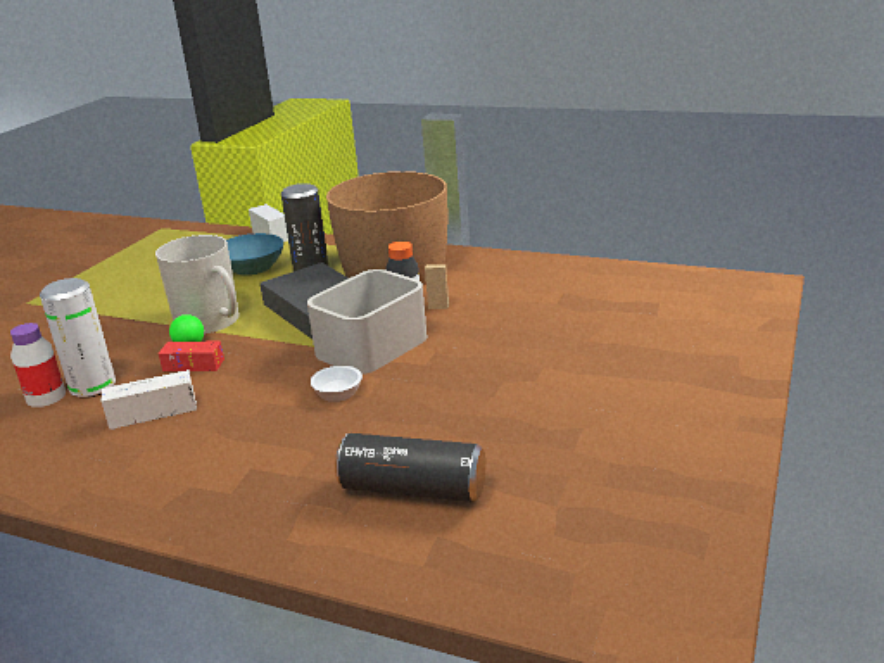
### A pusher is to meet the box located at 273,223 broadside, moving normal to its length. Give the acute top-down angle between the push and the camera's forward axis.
55 deg

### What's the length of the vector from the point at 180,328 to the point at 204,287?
6.5 cm

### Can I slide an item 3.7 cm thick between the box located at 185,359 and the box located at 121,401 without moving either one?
yes

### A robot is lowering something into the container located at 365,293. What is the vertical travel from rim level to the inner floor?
6.7 cm

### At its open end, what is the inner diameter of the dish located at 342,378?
5.0 cm

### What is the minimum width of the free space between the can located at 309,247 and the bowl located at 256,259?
2.8 cm

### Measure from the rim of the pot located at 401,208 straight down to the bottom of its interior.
12.1 cm

